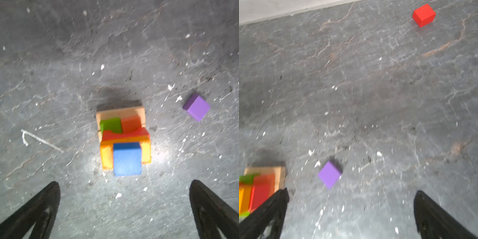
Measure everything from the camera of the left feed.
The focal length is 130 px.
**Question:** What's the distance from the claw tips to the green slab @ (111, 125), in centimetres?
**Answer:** 10.5

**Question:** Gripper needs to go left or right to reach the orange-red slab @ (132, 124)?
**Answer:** right

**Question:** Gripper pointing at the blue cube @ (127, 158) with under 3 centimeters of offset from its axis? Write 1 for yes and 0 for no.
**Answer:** 1

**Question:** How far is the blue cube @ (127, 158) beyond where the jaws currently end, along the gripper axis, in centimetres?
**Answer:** 4.3

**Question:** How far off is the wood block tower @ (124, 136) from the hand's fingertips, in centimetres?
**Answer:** 7.6

